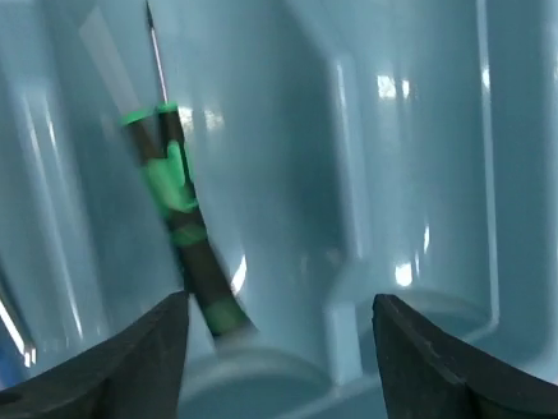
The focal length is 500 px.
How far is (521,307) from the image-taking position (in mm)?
300

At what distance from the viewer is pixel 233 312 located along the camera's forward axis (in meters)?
0.24

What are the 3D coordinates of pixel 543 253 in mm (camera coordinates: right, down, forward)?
(153, 26, 286)

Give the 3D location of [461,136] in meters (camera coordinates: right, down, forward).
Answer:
(0.111, -0.044, 0.303)

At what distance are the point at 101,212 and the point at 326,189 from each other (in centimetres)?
10.6

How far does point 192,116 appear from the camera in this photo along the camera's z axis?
24.3 cm

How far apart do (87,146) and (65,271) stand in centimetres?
6.6

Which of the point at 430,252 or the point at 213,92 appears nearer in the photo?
the point at 213,92

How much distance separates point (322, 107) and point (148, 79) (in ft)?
0.27

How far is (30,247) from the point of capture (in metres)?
0.22

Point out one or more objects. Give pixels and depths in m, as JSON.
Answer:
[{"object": "black-and-green screwdriver", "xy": [179, 211], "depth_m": 0.236}]

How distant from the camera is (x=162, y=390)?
0.11 meters

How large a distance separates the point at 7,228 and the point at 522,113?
0.27 m

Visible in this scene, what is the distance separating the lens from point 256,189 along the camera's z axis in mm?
264

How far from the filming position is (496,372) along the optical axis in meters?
0.08

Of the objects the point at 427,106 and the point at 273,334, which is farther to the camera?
the point at 427,106

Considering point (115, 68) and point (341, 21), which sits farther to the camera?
point (341, 21)

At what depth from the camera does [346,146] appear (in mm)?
232
